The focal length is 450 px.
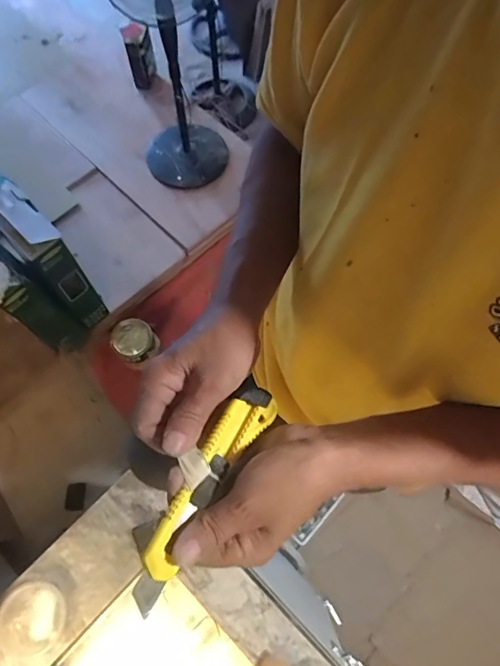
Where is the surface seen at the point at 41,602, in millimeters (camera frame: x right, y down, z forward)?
(-375, 484, 815)

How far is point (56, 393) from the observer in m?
2.045

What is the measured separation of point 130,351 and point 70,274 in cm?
39.3

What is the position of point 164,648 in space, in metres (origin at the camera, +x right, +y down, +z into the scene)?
(-0.201, 0.739, 1.061)

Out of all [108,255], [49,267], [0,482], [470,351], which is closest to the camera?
[470,351]

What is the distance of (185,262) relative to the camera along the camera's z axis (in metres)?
2.119

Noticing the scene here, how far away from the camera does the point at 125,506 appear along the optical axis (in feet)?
2.963

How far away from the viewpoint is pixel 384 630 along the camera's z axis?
155.1 cm

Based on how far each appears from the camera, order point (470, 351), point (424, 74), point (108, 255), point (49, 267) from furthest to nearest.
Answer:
point (108, 255), point (49, 267), point (470, 351), point (424, 74)

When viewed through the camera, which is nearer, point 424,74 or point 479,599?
point 424,74

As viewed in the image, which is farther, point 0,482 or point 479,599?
point 0,482

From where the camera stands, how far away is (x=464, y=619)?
1.601 m

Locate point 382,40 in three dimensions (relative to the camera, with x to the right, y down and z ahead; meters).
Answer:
(0.062, -0.139, 0.214)

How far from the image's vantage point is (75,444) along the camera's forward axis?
2.028 metres

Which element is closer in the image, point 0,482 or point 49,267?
point 49,267

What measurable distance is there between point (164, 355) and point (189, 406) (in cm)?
4.4

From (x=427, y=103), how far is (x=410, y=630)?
1840mm

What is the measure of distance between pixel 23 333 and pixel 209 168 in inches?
45.20

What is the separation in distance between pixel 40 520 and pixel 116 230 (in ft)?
4.361

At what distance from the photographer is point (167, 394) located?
0.330 metres

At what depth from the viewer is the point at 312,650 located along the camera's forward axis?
0.817 m

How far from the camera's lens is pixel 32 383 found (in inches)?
76.95

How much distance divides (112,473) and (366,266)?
1.802 metres
